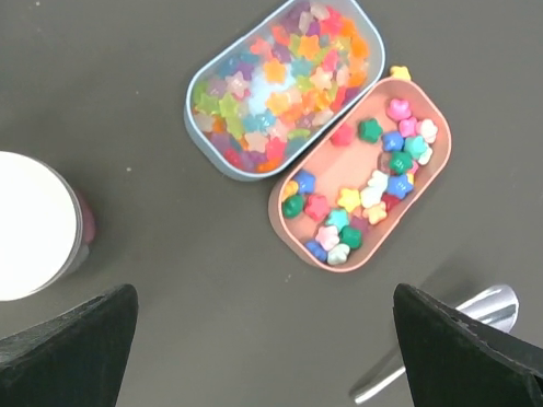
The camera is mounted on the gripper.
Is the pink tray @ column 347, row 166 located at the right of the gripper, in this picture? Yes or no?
yes
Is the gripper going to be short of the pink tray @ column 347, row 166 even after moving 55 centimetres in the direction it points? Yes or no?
no
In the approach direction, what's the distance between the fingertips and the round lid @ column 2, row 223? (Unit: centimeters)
7.7 centimetres
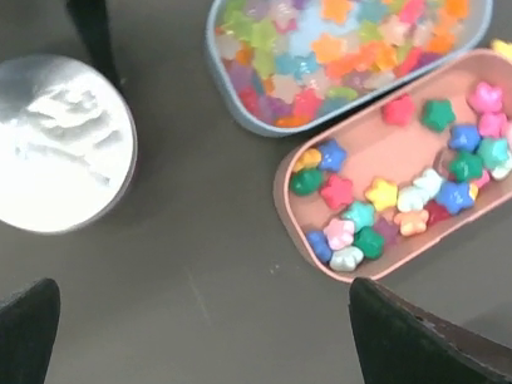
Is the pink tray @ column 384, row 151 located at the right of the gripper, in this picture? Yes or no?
yes
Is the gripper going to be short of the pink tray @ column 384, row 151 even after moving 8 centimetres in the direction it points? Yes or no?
yes
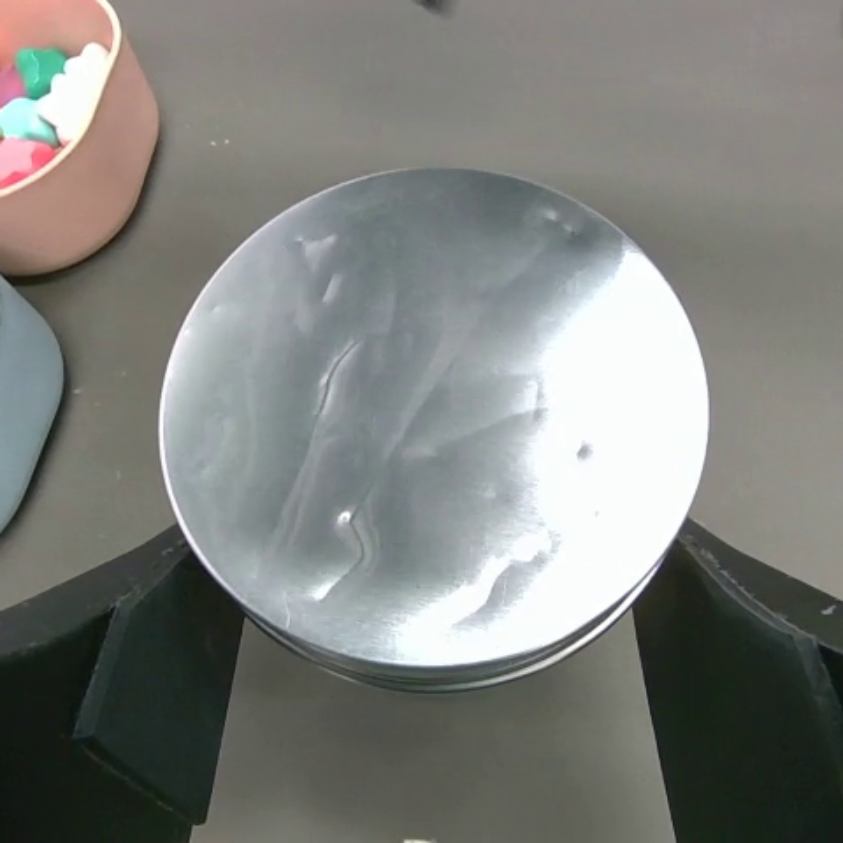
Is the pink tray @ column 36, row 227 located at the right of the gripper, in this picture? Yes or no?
no
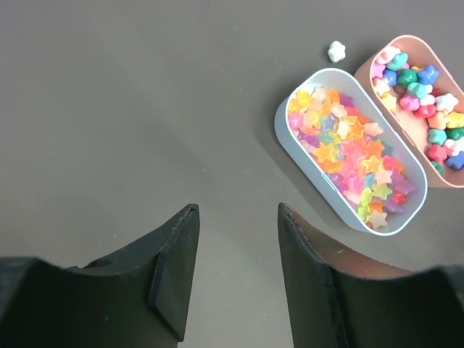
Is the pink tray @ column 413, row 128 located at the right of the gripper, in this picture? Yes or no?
yes
